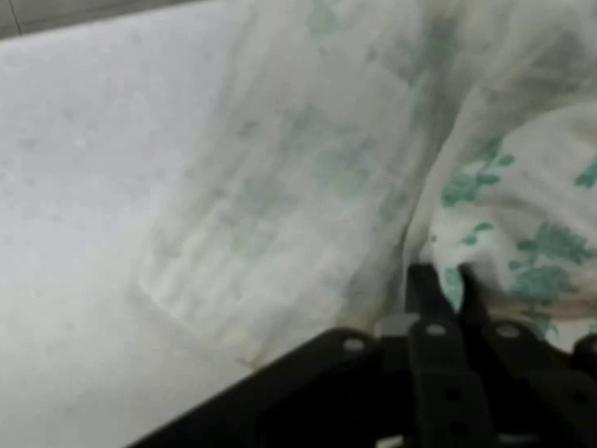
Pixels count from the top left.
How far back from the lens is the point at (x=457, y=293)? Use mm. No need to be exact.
About 147 mm.
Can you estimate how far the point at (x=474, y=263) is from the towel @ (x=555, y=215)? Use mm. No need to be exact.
It's about 22 mm.
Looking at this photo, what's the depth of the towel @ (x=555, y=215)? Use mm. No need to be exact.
It's 140 mm away.
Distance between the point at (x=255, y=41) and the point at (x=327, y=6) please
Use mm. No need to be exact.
Somewhere around 20 mm.
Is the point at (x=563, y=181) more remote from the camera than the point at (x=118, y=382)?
No
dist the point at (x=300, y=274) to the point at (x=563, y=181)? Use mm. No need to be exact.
Somewhere around 73 mm.
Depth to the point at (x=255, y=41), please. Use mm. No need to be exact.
Looks like 154 mm.
